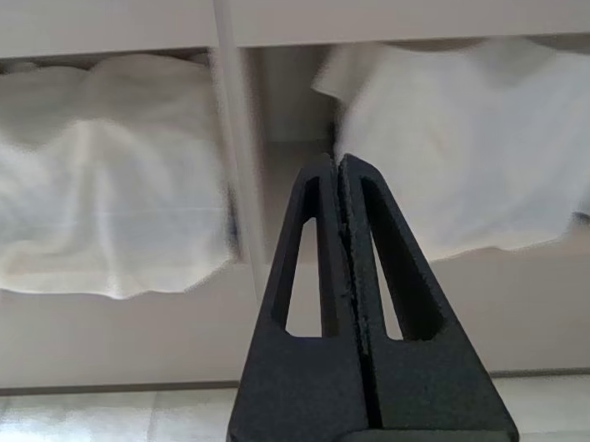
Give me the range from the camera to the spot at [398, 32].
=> 61.3 cm
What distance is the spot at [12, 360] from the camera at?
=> 108.1 cm
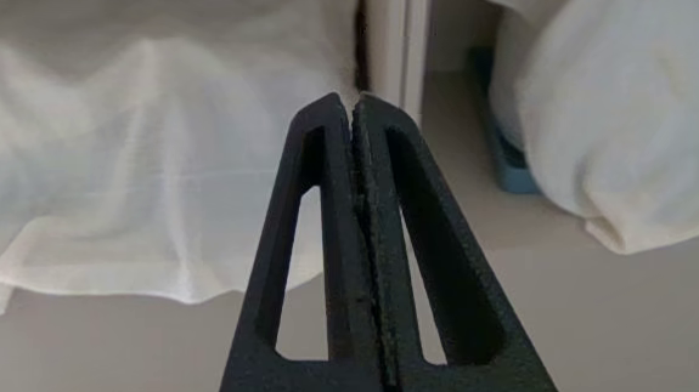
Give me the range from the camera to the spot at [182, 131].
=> 84.1 cm
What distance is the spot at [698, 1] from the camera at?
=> 80.9 cm
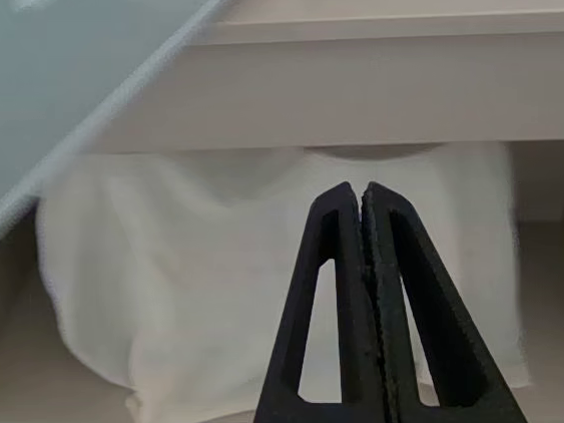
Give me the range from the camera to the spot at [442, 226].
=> 64.8 cm
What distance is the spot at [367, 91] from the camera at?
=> 46.4 cm
